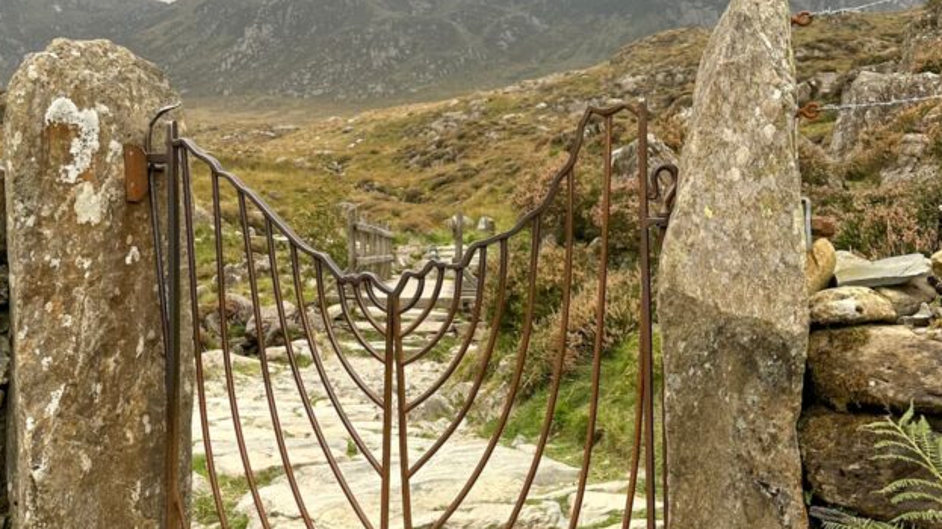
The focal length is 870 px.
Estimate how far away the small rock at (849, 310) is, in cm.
264.1
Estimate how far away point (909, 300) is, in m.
2.98
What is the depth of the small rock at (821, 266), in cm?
299.4
